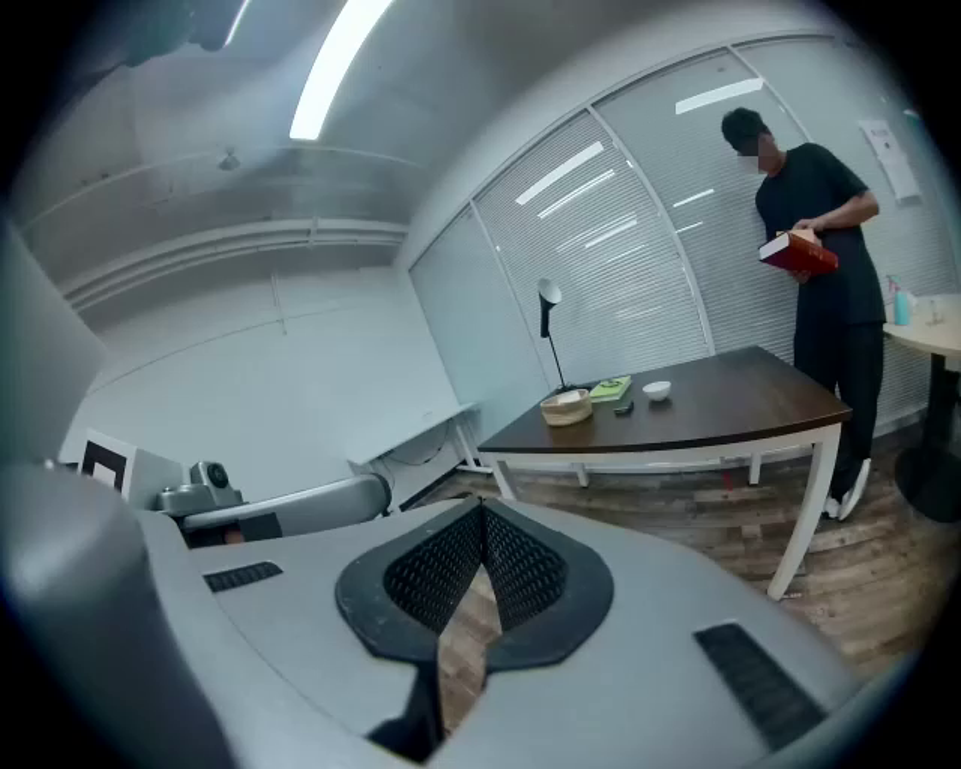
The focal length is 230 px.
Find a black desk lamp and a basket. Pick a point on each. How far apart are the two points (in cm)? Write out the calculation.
Black desk lamp: pixel (548, 292), depth ≈ 109.6 cm
Basket: pixel (559, 412), depth ≈ 82.5 cm
Gap across the image ≈ 58.6 cm
Depth gap = 109.6 − 82.5 = 27.1 cm
Distance = √(gap across the image² + depth gap²) = √(58.6² + 27.1²) = 64.6 cm
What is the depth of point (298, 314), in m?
1.677
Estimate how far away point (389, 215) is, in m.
2.036
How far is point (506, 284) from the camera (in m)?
1.599
